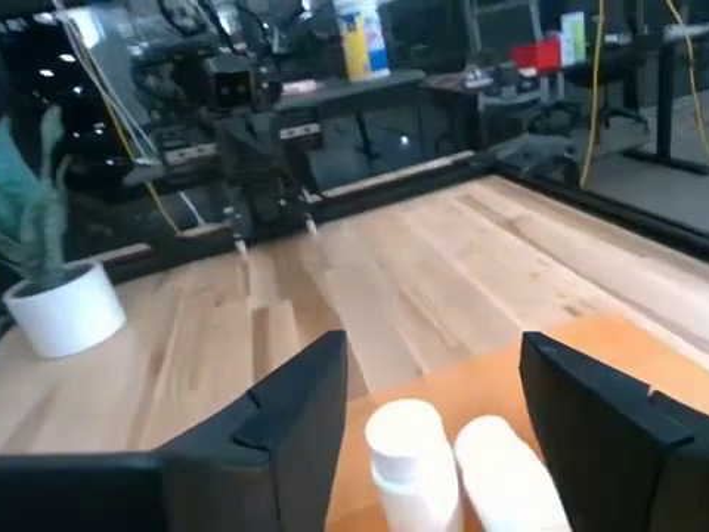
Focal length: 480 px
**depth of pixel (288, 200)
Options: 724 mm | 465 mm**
724 mm

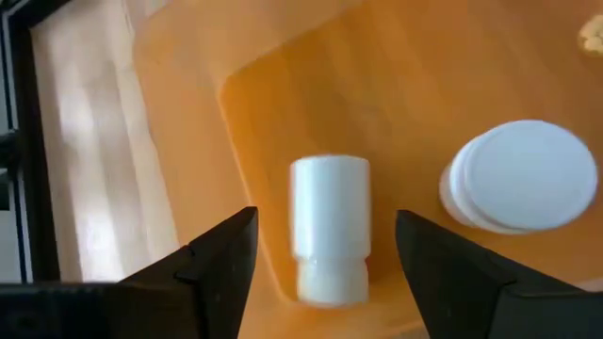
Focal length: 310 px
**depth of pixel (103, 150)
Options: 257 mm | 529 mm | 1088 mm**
257 mm

